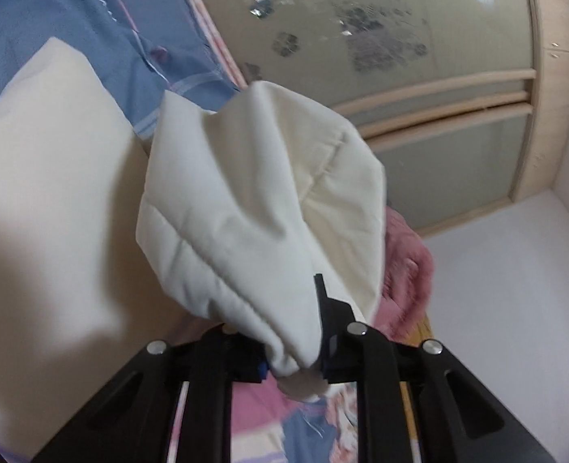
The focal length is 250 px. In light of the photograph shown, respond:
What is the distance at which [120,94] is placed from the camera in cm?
18.3

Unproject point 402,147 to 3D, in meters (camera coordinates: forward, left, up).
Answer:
(1.034, -0.556, 0.390)

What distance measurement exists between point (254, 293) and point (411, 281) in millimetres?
1061

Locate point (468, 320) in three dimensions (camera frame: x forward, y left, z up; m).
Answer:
(1.107, -1.077, -0.547)

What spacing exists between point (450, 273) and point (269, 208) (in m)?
1.66

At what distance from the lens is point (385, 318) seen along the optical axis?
0.92 meters

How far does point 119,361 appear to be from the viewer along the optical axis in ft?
0.33

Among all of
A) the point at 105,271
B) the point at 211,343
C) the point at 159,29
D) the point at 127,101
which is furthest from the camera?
the point at 159,29

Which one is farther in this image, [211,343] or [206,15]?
[206,15]

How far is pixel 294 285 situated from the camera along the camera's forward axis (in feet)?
0.30

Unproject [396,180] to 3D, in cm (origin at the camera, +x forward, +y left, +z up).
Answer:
(118.3, -57.9, 25.9)

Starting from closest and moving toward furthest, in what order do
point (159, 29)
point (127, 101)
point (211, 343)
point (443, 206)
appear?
point (211, 343), point (127, 101), point (159, 29), point (443, 206)

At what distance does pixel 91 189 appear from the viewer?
0.11 m

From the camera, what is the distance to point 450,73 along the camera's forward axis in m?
0.73

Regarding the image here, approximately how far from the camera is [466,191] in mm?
1240

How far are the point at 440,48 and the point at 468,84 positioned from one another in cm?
23.1

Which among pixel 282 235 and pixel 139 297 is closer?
pixel 282 235

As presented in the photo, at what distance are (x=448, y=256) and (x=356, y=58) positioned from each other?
1346mm

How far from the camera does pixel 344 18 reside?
61.6 cm

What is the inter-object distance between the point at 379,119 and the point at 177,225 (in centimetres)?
110.0

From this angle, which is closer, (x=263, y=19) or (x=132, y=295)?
(x=132, y=295)

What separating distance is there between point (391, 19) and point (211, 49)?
65.5 cm

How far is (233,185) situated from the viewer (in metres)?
0.10
